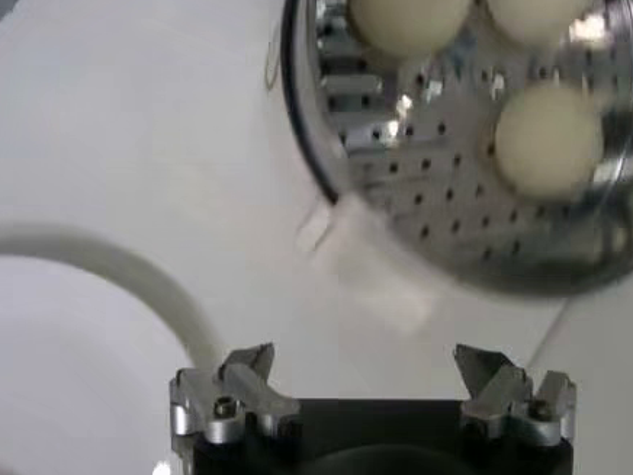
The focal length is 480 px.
Pixel column 578, row 31 or pixel column 151, row 366, which one's closer?
(A) pixel column 151, row 366 (B) pixel column 578, row 31
(B)
Depth reading at pixel column 466, row 231?
(A) 339 millimeters (B) 713 millimeters
(A)
What distance separates pixel column 613, row 420 from the camera?
(A) 1227 millimeters (B) 412 millimeters (C) 711 millimeters (D) 239 millimeters
(B)
In this picture, how far from the camera is pixel column 571, row 31?
(A) 348 millimeters (B) 522 millimeters
(A)
Is pixel column 446, row 240 at a shallower depth than pixel column 278, row 289?
(A) No (B) Yes
(B)
